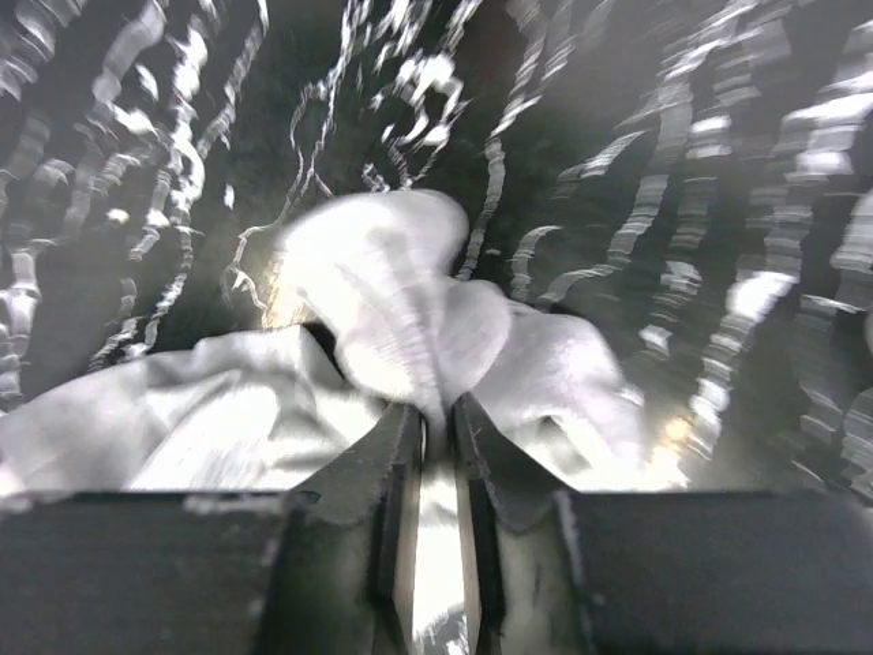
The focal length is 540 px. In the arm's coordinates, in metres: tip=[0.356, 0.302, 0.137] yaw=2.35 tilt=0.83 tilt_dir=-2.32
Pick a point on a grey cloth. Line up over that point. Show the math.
Grey cloth: pixel (250, 410)
Spot straight below the gripper: (452, 362)
Error right in the picture: about -0.091 m
Error up in the picture: about -0.018 m
Picture right, in the arm's axes = (cos(yaw), sin(yaw)) = (cos(2.35), sin(2.35)) = (-0.703, 0.711)
Picture up, in the arm's axes = (-sin(yaw), cos(yaw)) = (-0.711, -0.703)
Move = error right * picture right + error up * picture up = -0.091 * (-0.703, 0.711) + (-0.018) * (-0.711, -0.703) = (0.077, -0.052) m
Goal = tip + move = (0.356, 0.302) + (0.077, -0.052) = (0.433, 0.250) m
Length of the move = sqrt(0.077^2 + (-0.052)^2) = 0.093 m
Lined up already (within 0.02 m)? 0.093 >= 0.02, so no
